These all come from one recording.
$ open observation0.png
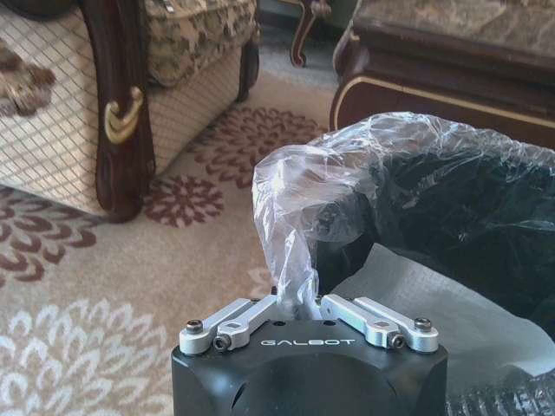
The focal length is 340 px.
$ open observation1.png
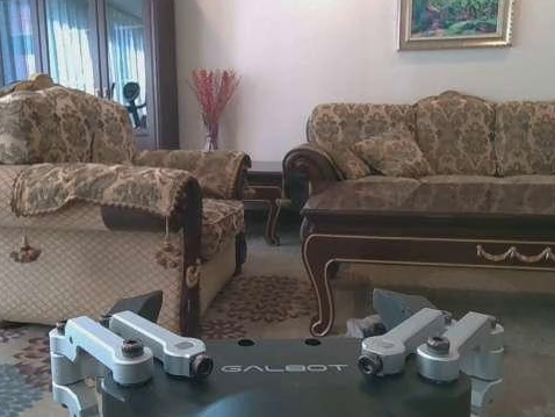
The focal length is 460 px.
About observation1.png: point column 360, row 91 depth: 362.3cm
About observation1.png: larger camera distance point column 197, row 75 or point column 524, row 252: Point column 197, row 75
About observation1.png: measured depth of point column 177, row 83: 380.6cm
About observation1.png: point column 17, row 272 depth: 171.7cm
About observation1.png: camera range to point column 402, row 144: 319.8cm
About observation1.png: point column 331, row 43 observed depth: 358.8cm
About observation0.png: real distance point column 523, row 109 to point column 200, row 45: 68.1cm
